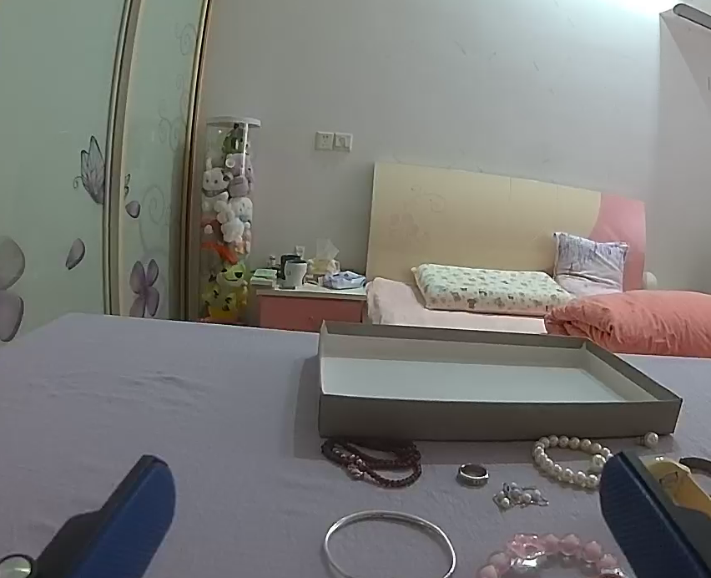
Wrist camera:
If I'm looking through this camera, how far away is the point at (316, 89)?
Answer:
233.7 cm
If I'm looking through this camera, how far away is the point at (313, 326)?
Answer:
218.1 cm
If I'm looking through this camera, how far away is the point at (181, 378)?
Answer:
46.3 cm
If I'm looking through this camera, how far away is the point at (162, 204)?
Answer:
202.5 cm
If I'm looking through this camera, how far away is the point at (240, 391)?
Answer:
44.5 cm
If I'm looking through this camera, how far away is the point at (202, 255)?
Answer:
227.7 cm
